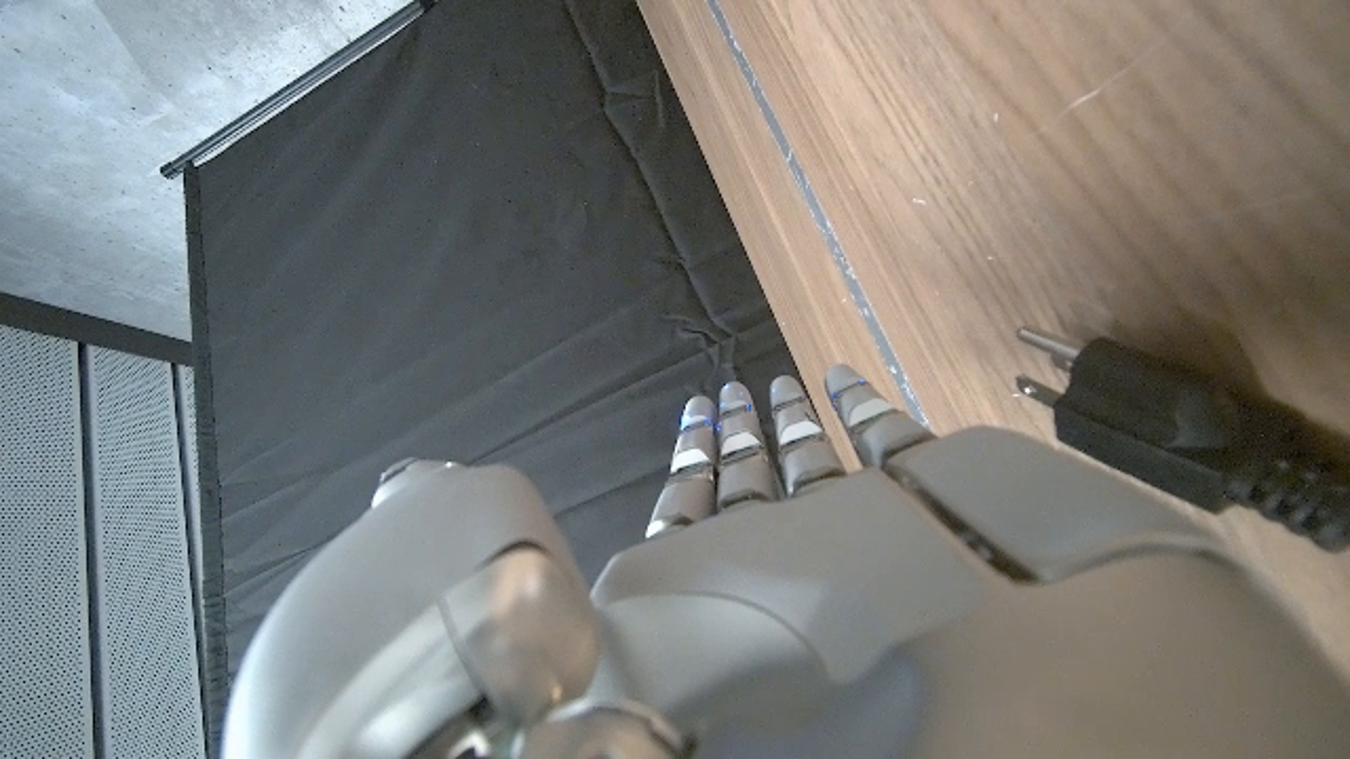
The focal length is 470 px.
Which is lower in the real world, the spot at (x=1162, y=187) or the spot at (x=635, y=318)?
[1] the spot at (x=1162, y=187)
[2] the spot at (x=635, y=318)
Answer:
1
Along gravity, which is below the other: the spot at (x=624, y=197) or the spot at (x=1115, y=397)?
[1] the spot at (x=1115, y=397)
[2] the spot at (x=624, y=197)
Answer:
1
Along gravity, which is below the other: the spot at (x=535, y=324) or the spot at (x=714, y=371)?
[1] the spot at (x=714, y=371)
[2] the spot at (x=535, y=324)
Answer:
1
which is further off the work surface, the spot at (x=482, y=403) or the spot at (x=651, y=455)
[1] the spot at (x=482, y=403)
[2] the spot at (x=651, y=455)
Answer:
1
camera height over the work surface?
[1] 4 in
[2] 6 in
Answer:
1
